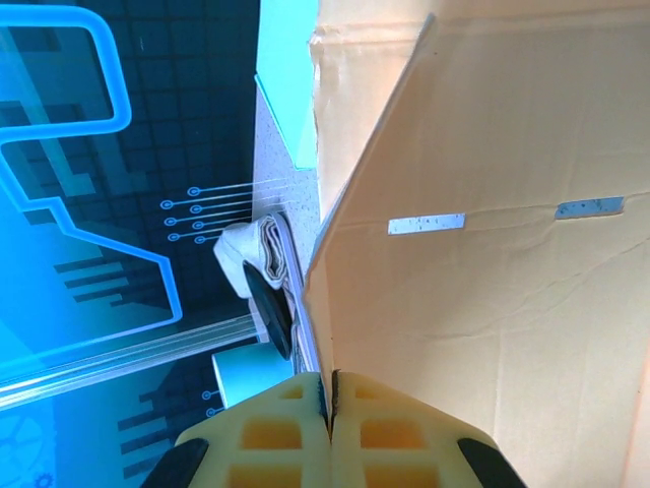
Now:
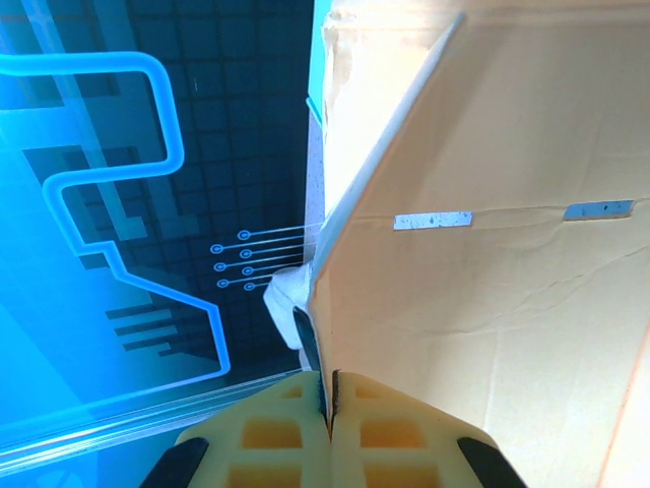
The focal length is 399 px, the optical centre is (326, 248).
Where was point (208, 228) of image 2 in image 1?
[158, 184]
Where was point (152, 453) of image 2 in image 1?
[109, 399]
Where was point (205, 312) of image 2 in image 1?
[156, 264]
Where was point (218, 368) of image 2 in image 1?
[171, 316]
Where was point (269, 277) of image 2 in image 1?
[219, 230]
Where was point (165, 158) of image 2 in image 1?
[111, 116]
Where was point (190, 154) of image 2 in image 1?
[137, 112]
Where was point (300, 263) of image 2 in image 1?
[248, 219]
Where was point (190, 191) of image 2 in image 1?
[138, 149]
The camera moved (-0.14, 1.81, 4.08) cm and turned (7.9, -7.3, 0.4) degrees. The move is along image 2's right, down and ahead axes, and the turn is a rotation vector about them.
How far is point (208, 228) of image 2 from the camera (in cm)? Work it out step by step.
Same point in image 1: (158, 184)
Lens distortion: small
With the camera's turn undone = (158, 184) rotated by (-7.9, 7.3, -0.4) degrees = (217, 242)
Shift in y = 242 - 228 = 14 px
Pixels from centre = 242 - 248 = -6 px
Depth = (focal length · move down - pixels from centre · move ahead) / shift = (399 · 1.81 - (-6) · 4.08) / 14 = (722.19 - (-24.48)) / 14 = 746.67 / 14 = 53.3 cm
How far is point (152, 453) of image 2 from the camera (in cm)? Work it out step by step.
Same point in image 1: (109, 399)
Lens distortion: small
With the camera's turn undone = (109, 399) rotated by (-7.9, 7.3, -0.4) degrees = (161, 456)
Shift in x = 161 - 152 = 9 px, too small to triangulate
Estimated depth ≈ 75.0 cm
